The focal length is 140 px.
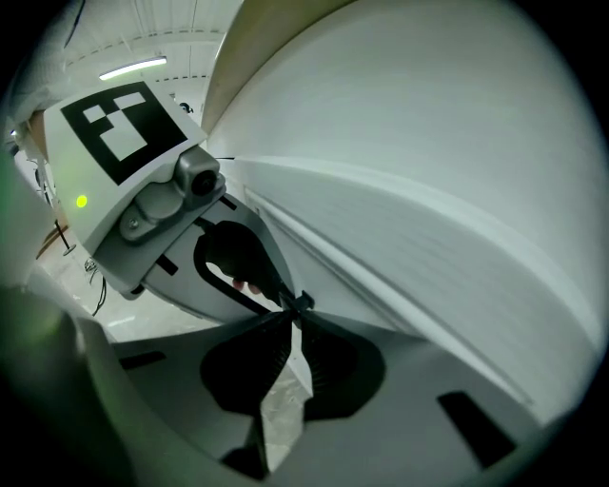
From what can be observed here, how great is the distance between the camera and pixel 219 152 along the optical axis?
275 millimetres

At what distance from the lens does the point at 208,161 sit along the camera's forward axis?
7.8cm

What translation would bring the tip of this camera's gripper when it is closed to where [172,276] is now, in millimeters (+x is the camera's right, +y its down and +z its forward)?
(-75, -32, -33)

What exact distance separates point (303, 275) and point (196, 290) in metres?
0.078

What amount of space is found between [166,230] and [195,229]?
0.022 m

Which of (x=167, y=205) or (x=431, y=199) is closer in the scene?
(x=431, y=199)

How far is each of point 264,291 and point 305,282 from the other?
46 mm

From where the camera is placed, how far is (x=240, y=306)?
98 millimetres

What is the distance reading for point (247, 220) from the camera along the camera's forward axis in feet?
0.401

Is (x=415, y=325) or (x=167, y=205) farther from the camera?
(x=167, y=205)

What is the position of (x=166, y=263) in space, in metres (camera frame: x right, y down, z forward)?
(-0.086, 0.013, 0.073)

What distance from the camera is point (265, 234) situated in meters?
0.129

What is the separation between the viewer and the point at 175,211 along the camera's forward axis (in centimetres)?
7.6

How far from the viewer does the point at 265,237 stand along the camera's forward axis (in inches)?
5.02

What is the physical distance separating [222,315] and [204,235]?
61 millimetres

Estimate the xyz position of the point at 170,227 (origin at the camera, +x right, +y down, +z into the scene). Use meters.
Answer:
(-0.089, -0.011, 0.080)

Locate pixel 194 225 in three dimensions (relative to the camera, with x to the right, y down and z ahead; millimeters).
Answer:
(-79, -14, 95)

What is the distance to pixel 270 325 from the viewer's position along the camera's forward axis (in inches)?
2.56

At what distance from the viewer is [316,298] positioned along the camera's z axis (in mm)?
104

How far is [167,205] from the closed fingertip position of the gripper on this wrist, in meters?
0.115

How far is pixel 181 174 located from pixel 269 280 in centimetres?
10.5

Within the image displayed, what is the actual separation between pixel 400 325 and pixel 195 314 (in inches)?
4.61

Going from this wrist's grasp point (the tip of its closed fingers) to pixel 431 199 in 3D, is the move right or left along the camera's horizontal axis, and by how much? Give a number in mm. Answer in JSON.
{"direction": "right", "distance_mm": 48}

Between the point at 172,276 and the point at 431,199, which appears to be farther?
the point at 172,276
